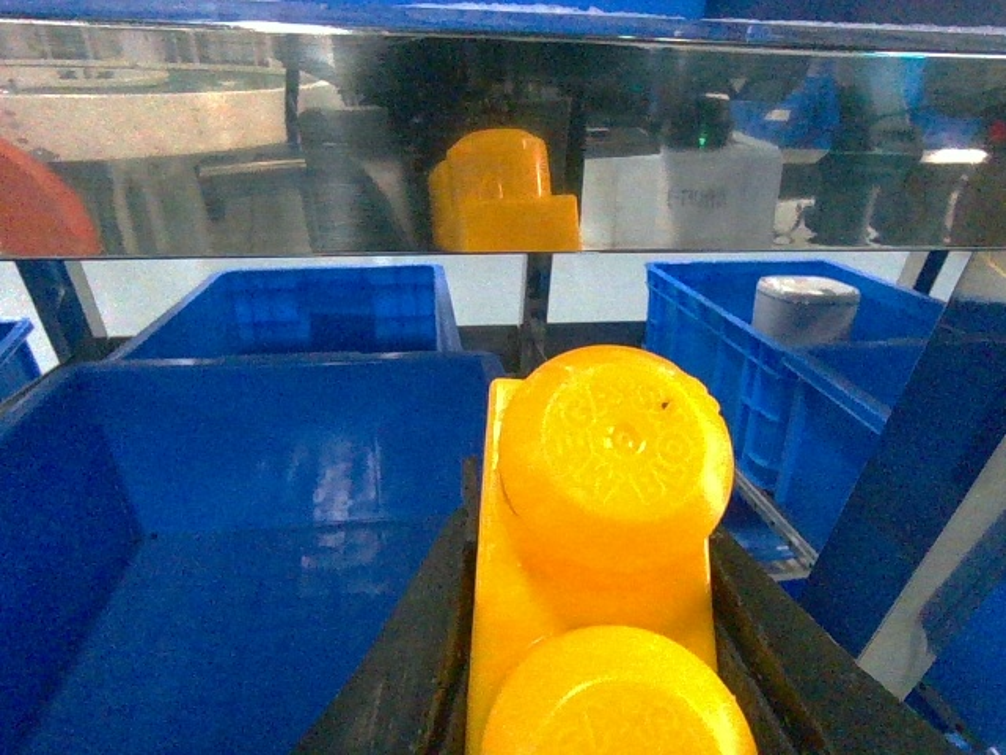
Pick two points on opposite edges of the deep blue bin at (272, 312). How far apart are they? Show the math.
Actual size ≈ 32.6 cm
Endpoints: (164, 316), (452, 307)
Size in pixels = √((452 - 164)² + (316 - 307)²) = 288 px
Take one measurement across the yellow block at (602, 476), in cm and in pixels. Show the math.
Actual size ≈ 4.0 cm
Endpoints: (602, 346), (602, 699)
Size in pixels = 699 - 346 = 353 px
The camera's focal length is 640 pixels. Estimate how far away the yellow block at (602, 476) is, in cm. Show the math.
Distance = focal length · actual size / size in pixels = 640 · 4.0 / 353 = 7.3 cm
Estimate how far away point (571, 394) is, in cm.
7.4
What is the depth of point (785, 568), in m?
0.643
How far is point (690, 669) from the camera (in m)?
0.065
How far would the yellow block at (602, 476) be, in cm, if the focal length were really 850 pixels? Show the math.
Distance = focal length · actual size / size in pixels = 850 · 4.0 / 353 = 9.6 cm
